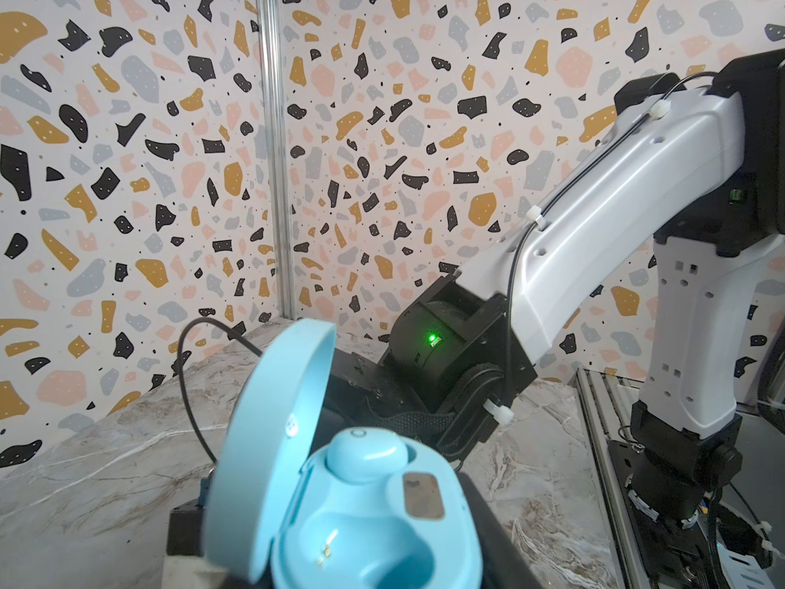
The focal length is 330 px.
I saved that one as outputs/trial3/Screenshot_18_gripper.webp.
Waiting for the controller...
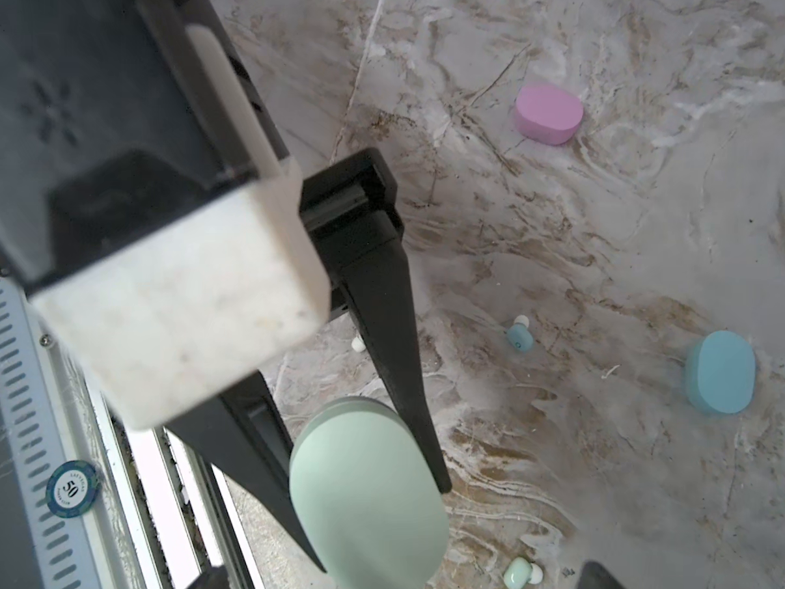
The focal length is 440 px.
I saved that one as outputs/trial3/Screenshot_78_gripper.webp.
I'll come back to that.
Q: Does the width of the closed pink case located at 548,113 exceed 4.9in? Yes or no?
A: no
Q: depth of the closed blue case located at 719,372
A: The closed blue case located at 719,372 sits about 12.7in away.
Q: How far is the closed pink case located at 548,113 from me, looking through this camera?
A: 15.1in, roughly.
